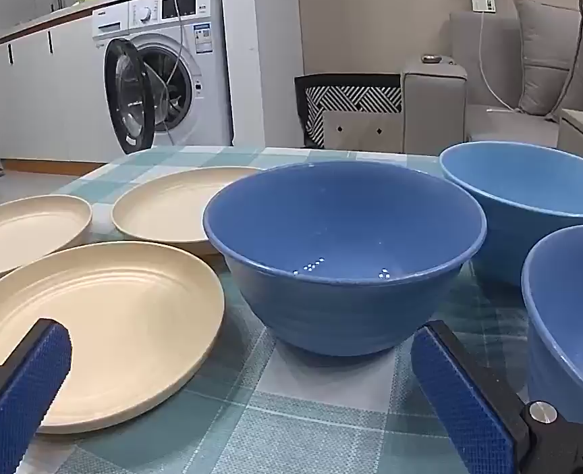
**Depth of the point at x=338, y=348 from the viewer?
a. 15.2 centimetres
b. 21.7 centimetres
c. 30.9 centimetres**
b. 21.7 centimetres

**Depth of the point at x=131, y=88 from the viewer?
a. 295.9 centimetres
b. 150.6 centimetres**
b. 150.6 centimetres

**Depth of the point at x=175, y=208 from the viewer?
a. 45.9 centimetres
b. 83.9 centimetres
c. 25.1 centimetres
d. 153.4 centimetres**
a. 45.9 centimetres

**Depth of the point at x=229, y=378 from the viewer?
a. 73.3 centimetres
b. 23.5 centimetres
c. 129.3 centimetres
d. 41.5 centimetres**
b. 23.5 centimetres

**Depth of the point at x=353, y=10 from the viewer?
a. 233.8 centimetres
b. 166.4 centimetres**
b. 166.4 centimetres

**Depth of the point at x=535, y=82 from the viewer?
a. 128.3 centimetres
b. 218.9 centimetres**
a. 128.3 centimetres

